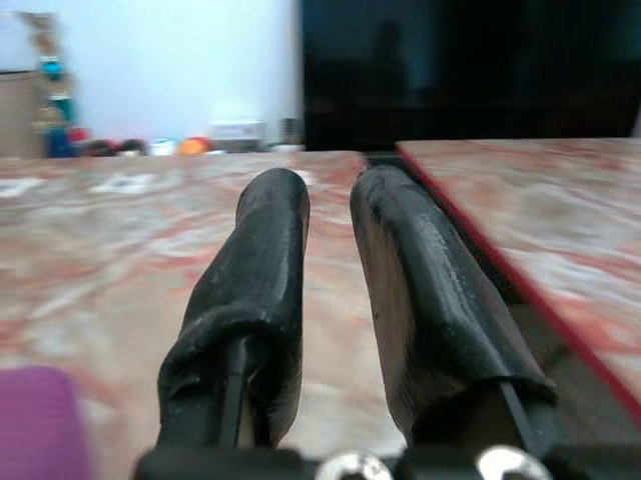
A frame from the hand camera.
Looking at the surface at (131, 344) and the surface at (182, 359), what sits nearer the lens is the surface at (182, 359).
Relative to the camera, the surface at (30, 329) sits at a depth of 352 millimeters.
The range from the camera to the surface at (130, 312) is 371 millimeters.
